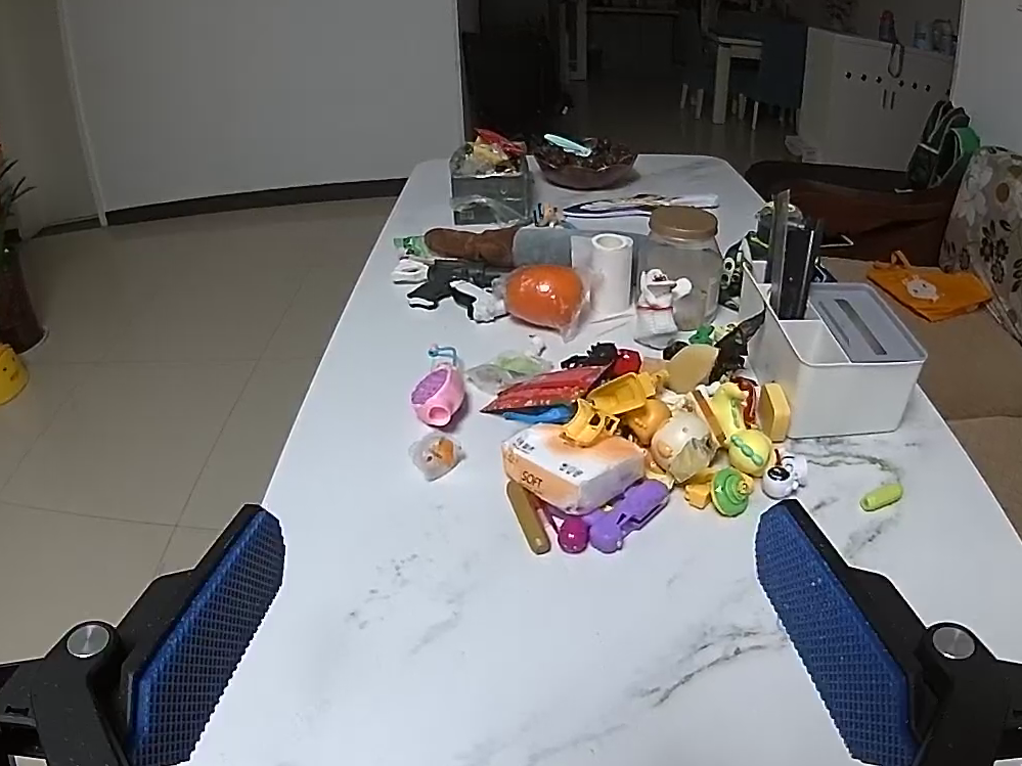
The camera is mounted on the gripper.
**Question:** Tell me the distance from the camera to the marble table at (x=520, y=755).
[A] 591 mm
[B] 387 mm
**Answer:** B

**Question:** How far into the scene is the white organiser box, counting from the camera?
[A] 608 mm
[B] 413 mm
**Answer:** A

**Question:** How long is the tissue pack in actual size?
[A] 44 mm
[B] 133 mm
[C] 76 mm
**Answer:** B

